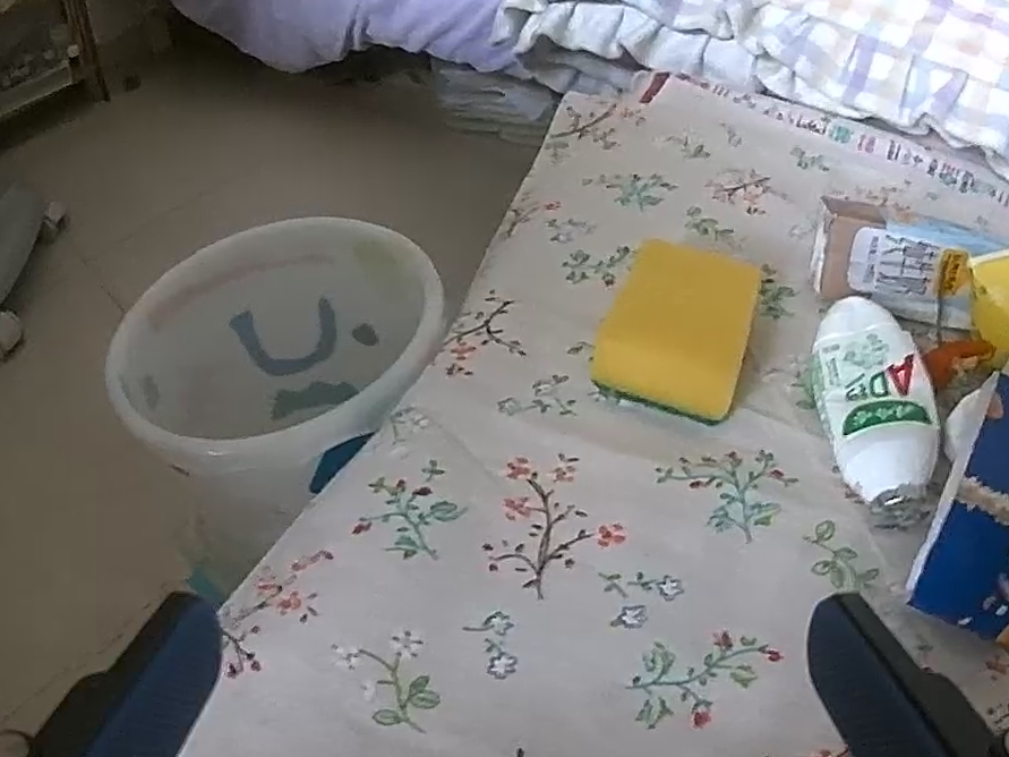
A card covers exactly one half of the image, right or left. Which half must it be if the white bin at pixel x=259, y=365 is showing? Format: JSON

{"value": "right"}

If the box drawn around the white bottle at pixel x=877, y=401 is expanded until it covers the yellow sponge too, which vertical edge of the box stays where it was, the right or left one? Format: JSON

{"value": "right"}

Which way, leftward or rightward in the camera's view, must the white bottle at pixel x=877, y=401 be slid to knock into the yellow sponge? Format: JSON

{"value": "leftward"}

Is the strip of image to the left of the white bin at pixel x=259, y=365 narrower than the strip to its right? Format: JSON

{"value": "yes"}

